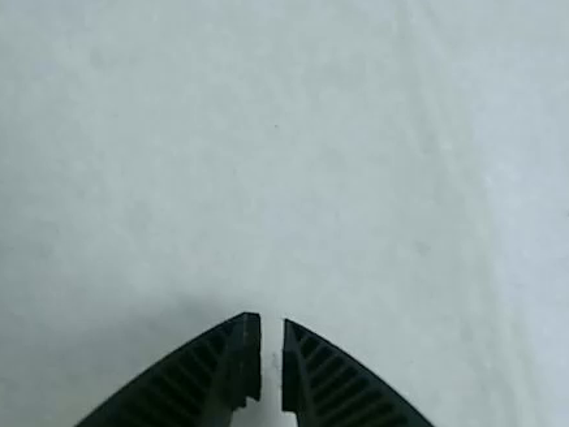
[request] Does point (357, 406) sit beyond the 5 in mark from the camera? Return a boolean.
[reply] false
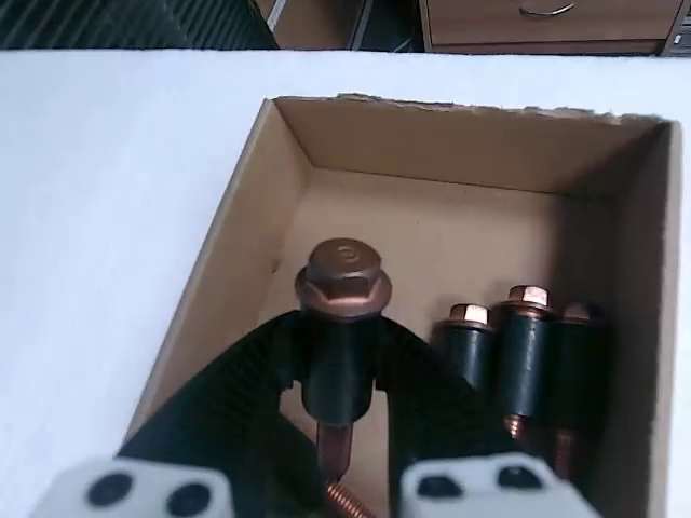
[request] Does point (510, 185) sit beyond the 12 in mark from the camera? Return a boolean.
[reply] false
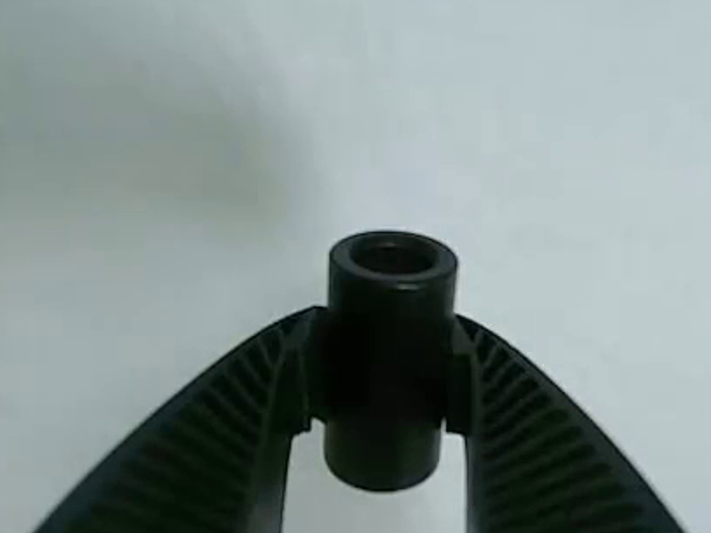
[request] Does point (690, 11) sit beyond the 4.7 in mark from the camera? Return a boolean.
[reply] true
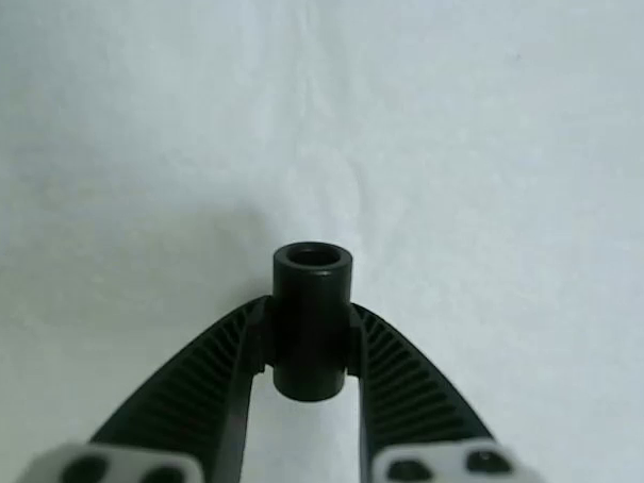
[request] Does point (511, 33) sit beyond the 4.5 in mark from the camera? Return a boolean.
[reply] true
